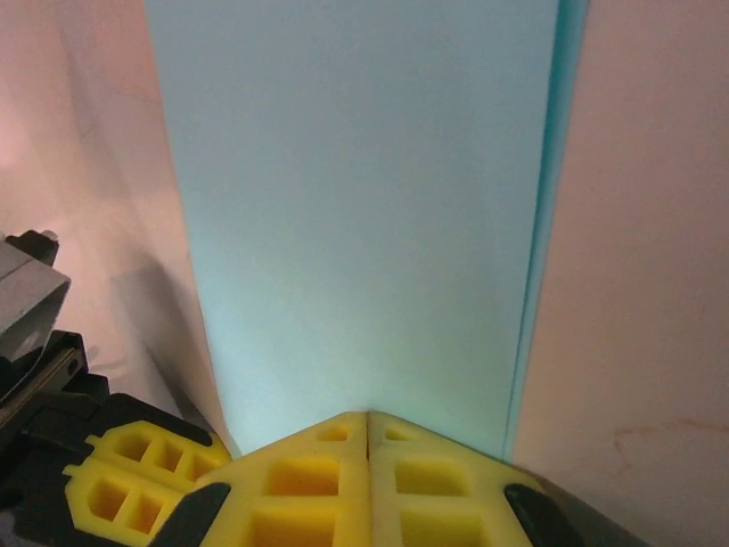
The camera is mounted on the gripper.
Between the point at (158, 478) and the sheet at (354, 205), the one that lies farther from the camera is the point at (158, 478).
The 3D distance between the sheet at (354, 205) and the point at (92, 186) comes to 163 millimetres.
Along the camera's viewing axis, the point at (148, 206) is 150 millimetres out.
The point at (92, 186) has a depth from the camera of 191 millimetres.
Between the point at (65, 181) and the point at (494, 301), the nearer to the camera turns out to be the point at (494, 301).
